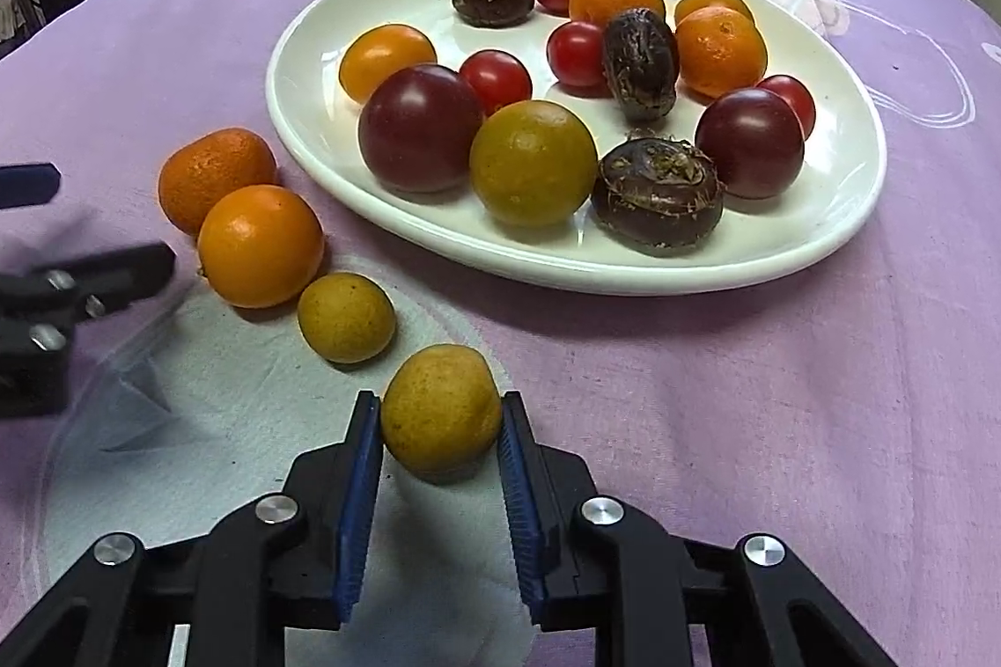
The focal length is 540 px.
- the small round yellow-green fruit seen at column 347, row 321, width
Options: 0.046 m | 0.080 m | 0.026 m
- 0.026 m
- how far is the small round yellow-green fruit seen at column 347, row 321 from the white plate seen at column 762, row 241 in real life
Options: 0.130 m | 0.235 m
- 0.130 m
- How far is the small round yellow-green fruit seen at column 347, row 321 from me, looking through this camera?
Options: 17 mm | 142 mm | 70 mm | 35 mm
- 142 mm
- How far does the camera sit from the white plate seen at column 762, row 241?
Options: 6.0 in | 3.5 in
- 6.0 in
